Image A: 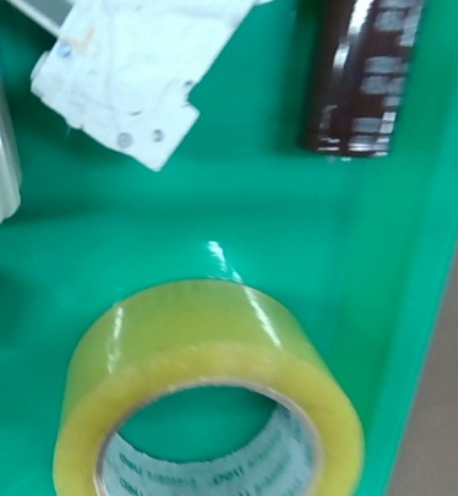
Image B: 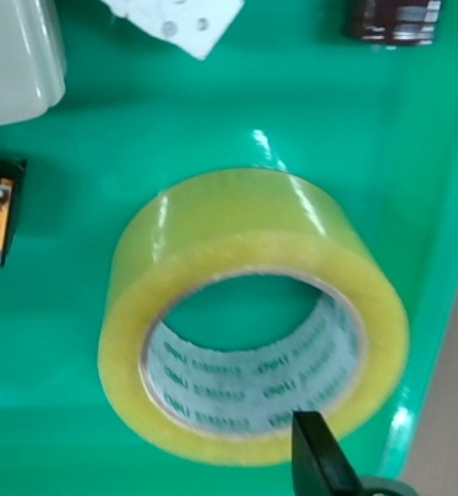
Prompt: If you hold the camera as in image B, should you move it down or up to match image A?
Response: up

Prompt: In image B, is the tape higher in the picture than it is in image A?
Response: yes

